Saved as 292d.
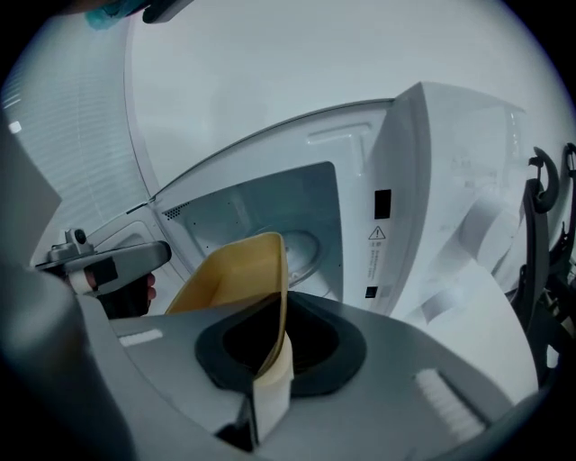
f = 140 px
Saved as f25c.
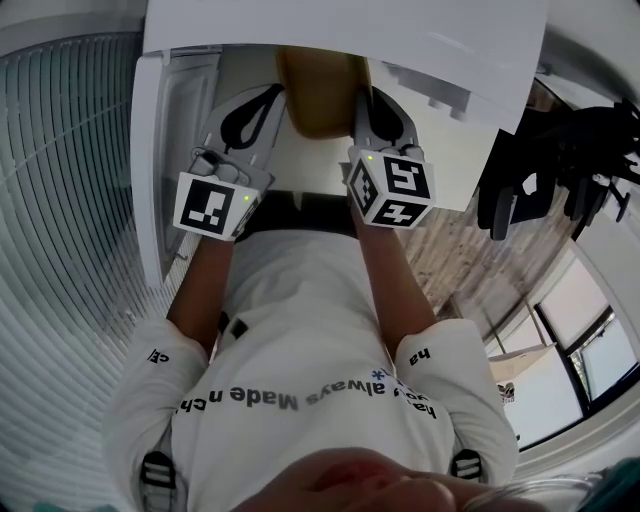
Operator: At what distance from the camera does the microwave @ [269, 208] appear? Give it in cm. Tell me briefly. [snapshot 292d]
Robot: Looks like 41.7 centimeters.
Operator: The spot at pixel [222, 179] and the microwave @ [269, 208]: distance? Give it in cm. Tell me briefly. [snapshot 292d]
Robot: Approximately 29.2 centimeters.
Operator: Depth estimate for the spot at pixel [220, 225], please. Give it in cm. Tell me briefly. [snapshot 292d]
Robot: Maybe 35.3 centimeters.
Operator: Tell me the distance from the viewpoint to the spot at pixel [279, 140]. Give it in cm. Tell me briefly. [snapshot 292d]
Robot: It's roughly 9.3 centimeters from the lens.
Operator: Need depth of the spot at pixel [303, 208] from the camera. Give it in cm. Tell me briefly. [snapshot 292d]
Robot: Its depth is about 38.3 centimeters.
